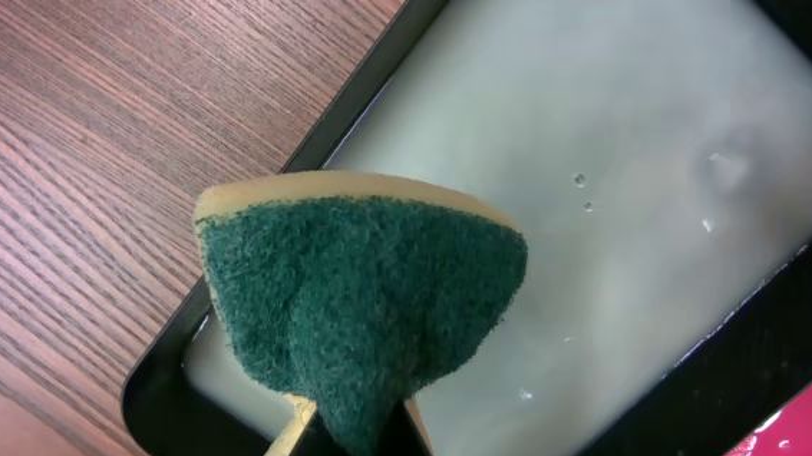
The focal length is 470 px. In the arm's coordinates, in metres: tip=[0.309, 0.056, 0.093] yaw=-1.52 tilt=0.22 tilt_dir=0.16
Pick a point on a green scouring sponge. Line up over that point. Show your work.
Green scouring sponge: pixel (365, 264)
Spot straight below the gripper: (358, 424)
Offset right in the picture ~ 0.001 m
Offset up in the picture ~ 0.038 m
Picture right, in the arm's axes = (cos(yaw), sin(yaw)) = (cos(-1.52), sin(-1.52)) = (0.051, -0.999)
Picture up, in the arm's axes = (-sin(yaw), cos(yaw)) = (0.999, 0.051)
Move = offset right * picture right + offset up * picture up = 0.001 * (0.051, -0.999) + 0.038 * (0.999, 0.051) = (0.038, 0.001) m
New position = tip + move = (0.309, 0.056) + (0.038, 0.001) = (0.347, 0.057) m
Length of the move = sqrt(0.038**2 + 0.001**2) = 0.038 m
Lined up before moving (within 0.02 m)? 0.038 >= 0.02, so no
